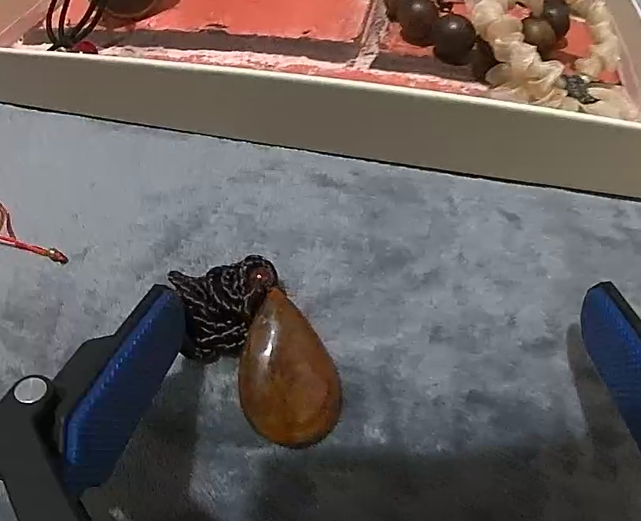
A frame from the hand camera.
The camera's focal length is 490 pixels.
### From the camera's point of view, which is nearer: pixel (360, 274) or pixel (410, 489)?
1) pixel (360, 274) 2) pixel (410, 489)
2) pixel (410, 489)

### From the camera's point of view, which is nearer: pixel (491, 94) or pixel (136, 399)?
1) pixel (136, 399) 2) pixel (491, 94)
1) pixel (136, 399)

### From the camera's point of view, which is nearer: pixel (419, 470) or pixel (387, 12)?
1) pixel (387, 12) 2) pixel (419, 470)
2) pixel (419, 470)

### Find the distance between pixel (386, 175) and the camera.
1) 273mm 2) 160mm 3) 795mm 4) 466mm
2) 160mm

